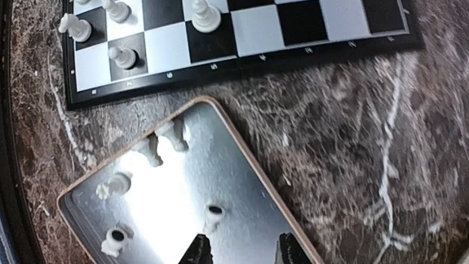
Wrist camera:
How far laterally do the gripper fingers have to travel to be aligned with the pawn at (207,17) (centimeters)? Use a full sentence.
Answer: The lateral move that lines the hand up with the pawn at (207,17) is 2.4 cm to the left.
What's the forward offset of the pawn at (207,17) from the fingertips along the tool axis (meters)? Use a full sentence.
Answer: Looking down the gripper's axis, the fingertips are behind the pawn at (207,17) by 0.123 m.
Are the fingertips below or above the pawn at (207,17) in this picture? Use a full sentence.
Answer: The fingertips appear below the pawn at (207,17) in the picture.
